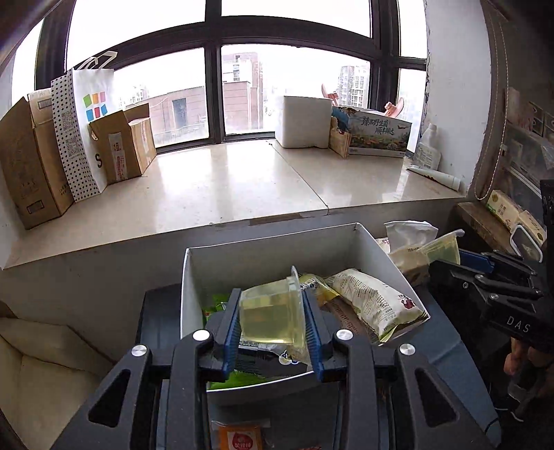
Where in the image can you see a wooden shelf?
[484, 221]

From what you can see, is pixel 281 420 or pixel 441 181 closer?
pixel 281 420

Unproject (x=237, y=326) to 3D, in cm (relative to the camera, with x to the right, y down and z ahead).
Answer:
(-1.7, 4.0, 9.2)

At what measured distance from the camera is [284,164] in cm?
53.5

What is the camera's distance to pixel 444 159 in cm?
52.8

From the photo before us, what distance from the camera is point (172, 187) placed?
17.47 inches

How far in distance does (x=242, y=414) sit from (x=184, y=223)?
308mm

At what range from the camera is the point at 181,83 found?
0.579 m

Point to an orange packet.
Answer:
(239, 436)

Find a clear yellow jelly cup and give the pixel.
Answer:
(268,313)

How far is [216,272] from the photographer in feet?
1.095

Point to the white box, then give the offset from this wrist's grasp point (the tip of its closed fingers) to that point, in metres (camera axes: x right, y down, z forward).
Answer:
[277, 242], offset (0.006, -0.031, 0.199)

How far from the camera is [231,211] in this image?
0.358 metres

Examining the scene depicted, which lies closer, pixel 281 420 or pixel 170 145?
pixel 281 420

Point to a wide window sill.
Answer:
[225, 187]

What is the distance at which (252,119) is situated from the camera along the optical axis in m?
0.753

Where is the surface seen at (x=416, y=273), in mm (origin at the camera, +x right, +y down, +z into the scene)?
(276, 65, 340)

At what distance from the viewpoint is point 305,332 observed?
0.095 meters

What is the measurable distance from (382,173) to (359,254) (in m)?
0.312

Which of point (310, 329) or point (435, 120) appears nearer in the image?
point (310, 329)

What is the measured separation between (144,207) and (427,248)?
578 millimetres

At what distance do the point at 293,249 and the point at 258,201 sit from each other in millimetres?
110

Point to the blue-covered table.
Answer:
[446, 349]
